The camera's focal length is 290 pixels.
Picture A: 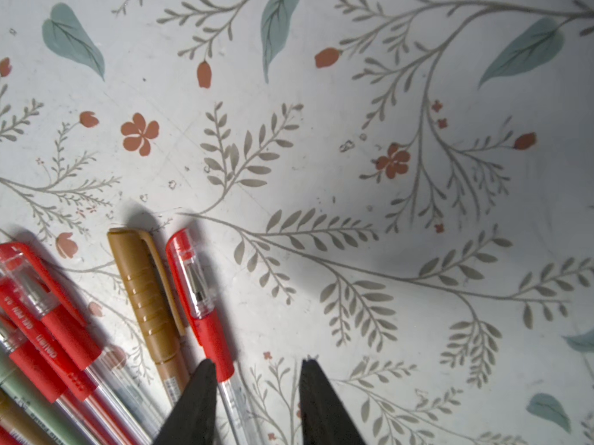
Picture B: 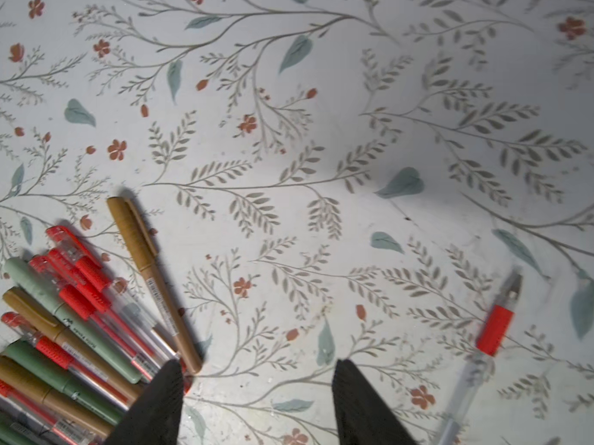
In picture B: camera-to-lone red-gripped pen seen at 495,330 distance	8 in
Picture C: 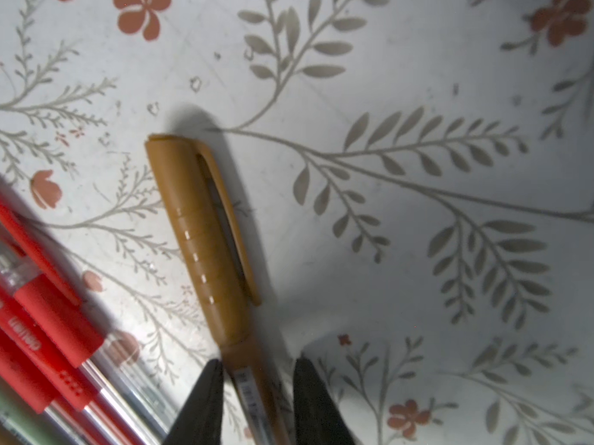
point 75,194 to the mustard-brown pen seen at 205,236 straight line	2 in
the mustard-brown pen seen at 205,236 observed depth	3 in
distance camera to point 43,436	4 in
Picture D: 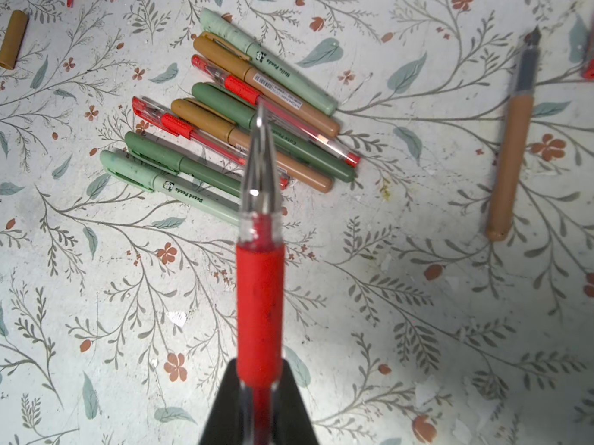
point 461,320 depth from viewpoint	7 in
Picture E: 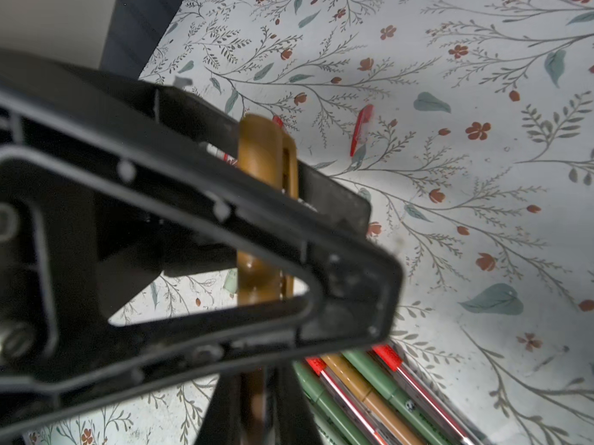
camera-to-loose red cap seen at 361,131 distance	11 in
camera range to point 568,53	10 in
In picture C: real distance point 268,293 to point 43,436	4 in
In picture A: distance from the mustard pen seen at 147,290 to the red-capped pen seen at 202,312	1 in
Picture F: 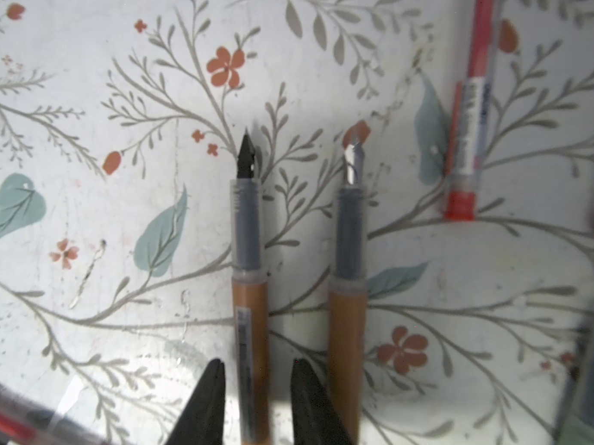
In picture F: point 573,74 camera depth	4 in
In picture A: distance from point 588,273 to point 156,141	7 in
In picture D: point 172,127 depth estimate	8 in
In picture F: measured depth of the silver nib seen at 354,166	4 in
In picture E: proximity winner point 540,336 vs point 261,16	Point 540,336
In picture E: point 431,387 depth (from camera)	8 in
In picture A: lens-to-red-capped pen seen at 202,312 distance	5 in
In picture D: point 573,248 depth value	7 in
